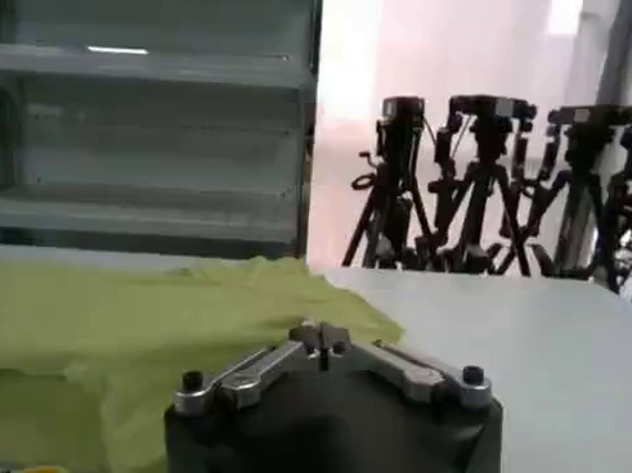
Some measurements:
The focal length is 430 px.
more remote of point (588, 77) and point (153, 275): Point (588, 77)
point (583, 442) distance from lens: 11.0 inches
point (62, 235) range from camera: 53.9 inches
real distance point (326, 147) to point (619, 255): 36.0 inches
point (619, 255) observed depth: 45.2 inches
distance point (583, 442) to point (592, 118): 44.0 inches
